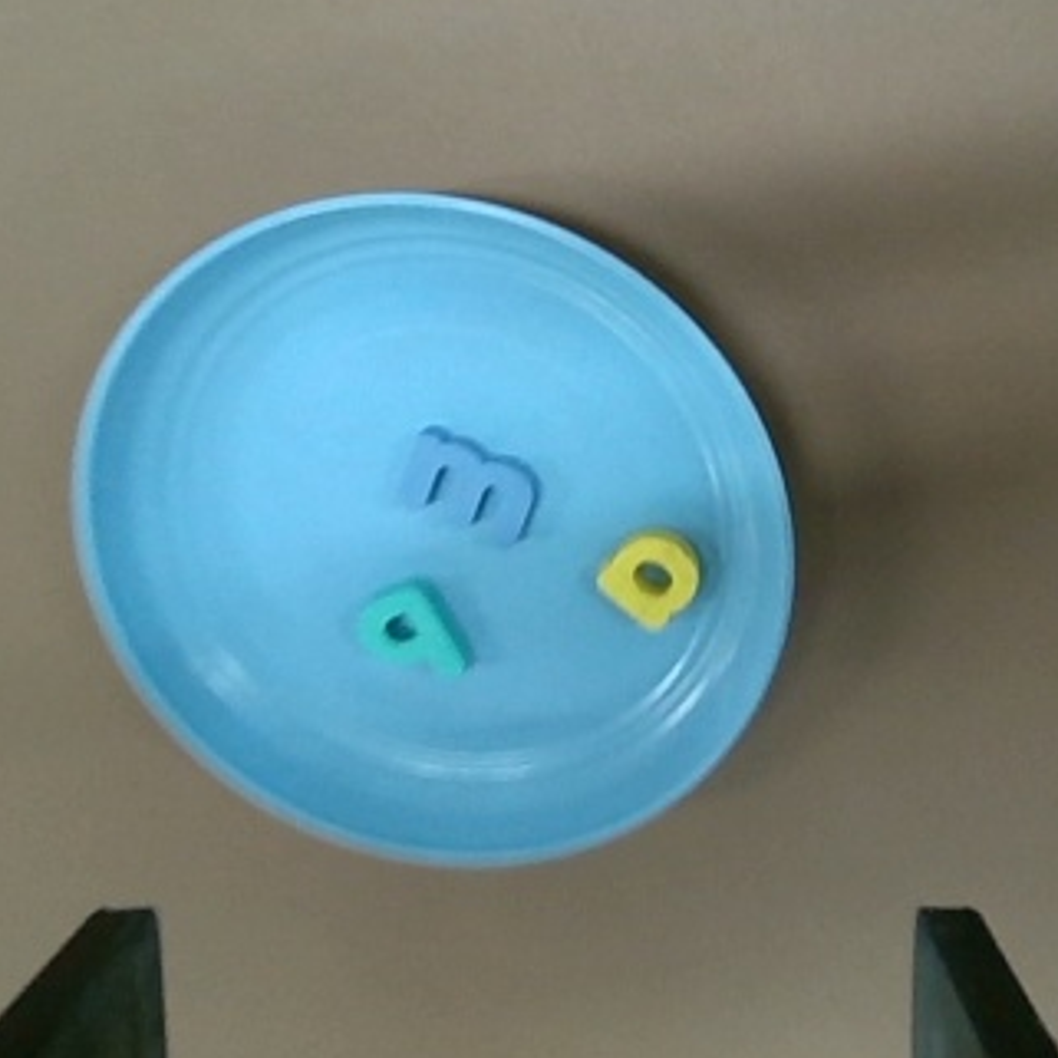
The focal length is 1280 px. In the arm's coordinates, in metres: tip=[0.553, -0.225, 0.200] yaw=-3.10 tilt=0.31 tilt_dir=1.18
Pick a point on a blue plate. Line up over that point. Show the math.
Blue plate: at (383, 436)
Going straight down, the gripper lands at: (676, 425)
Offset right in the image ≈ -0.082 m
Offset up in the image ≈ -0.007 m
Image right, in the arm's axes = (cos(yaw), sin(yaw)) = (cos(-3.10), sin(-3.10)) = (-0.999, -0.042)
Image up, in the arm's axes = (-sin(yaw), cos(yaw)) = (0.042, -0.999)
Move = offset right · image right + offset up · image up = -0.082 · (-0.999, -0.042) + (-0.007) · (0.042, -0.999) = (0.082, 0.010) m
Target = tip + move = (0.553, -0.225) + (0.082, 0.010) = (0.635, -0.215) m
Length of the move = √(0.082² + 0.010²) = 0.083 m
Already lined up (within 0.02 m)? 0.083 ≥ 0.02, so no
